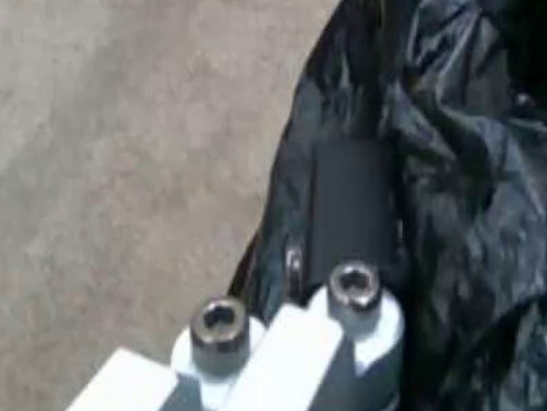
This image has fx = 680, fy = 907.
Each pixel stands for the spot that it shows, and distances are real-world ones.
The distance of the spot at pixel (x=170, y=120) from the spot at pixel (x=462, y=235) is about 48 cm.
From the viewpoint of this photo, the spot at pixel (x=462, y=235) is 10 cm away.
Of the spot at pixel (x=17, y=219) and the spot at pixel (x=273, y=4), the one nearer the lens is the spot at pixel (x=17, y=219).
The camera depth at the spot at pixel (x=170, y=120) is 56 cm.
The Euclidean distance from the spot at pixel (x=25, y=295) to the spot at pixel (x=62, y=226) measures 5 cm.
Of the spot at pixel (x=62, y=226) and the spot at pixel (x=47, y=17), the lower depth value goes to the spot at pixel (x=62, y=226).
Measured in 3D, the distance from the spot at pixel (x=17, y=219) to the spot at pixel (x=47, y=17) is 17 cm.
